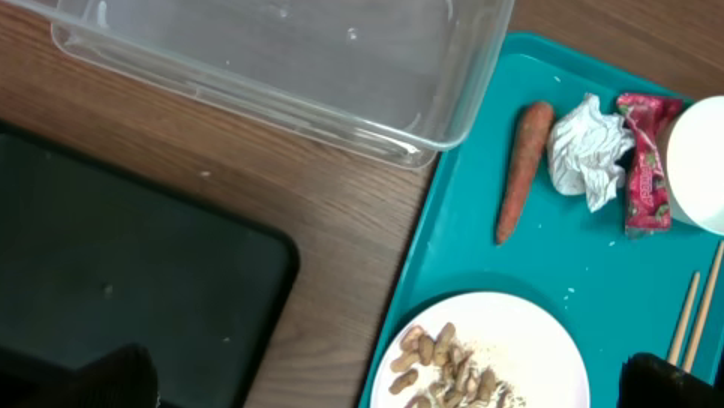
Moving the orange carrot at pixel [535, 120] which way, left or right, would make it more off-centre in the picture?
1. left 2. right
2
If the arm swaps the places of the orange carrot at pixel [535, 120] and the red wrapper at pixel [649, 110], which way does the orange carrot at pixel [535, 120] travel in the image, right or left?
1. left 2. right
2
